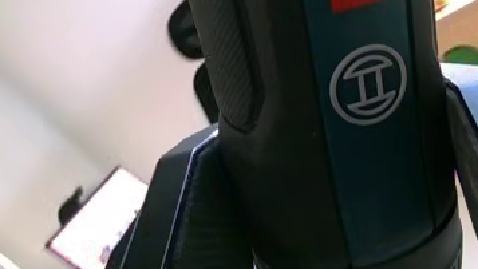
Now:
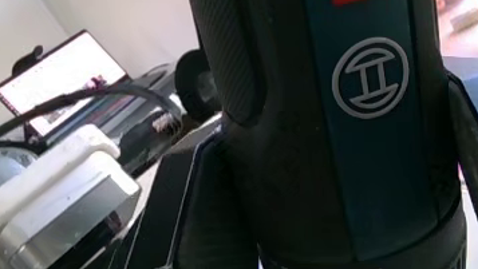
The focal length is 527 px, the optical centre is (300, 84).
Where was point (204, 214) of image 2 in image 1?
on the gripper
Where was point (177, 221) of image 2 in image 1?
on the gripper
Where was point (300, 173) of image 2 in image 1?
on the gripper
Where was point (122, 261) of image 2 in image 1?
on the gripper
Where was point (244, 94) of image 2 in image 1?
on the gripper
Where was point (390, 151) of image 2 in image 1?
on the gripper
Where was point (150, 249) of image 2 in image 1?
on the gripper
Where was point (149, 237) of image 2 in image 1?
on the gripper
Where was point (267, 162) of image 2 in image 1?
on the gripper
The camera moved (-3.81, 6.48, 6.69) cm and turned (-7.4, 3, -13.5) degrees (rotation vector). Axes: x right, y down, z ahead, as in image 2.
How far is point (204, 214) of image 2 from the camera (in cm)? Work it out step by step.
Match in image 1: it moves with the camera, so can't triangulate
Depth by eye ≈ 7.0 cm
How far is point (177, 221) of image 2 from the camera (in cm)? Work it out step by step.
Match in image 1: it moves with the camera, so can't triangulate
Depth by eye ≈ 6.5 cm
